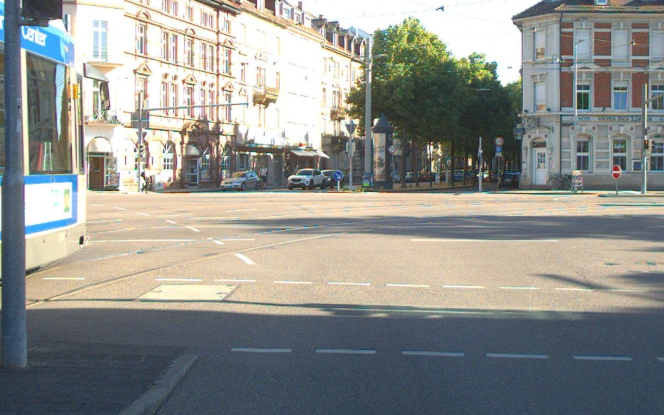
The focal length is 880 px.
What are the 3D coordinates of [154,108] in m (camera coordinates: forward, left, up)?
(63.50, 12.74, 6.79)

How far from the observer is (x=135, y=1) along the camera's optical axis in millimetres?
60303

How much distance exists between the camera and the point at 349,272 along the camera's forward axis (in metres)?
11.9

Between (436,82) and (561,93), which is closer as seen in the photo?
(561,93)

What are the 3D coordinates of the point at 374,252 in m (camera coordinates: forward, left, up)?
(14.38, -0.69, -0.70)

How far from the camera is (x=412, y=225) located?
64.9 ft

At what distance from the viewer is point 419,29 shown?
6935cm

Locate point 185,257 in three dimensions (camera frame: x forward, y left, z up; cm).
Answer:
(1345, 221, -72)

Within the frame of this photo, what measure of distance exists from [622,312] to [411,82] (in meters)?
57.6

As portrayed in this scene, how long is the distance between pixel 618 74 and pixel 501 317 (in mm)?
51817

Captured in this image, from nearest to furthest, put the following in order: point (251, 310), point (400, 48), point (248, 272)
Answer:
1. point (251, 310)
2. point (248, 272)
3. point (400, 48)

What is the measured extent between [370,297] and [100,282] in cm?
328

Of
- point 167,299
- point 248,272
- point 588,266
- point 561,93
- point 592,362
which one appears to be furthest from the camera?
point 561,93

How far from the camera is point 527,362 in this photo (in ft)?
22.3

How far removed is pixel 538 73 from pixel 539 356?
53.3 meters

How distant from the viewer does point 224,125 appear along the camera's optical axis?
244 feet

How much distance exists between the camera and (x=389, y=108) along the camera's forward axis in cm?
7067

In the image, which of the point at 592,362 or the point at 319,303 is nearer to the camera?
the point at 592,362

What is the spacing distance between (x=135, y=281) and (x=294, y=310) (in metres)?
2.81

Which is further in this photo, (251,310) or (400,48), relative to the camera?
(400,48)

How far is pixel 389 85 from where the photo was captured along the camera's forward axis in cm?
6756

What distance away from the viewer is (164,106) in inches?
2583

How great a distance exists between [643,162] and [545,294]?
45.1 m
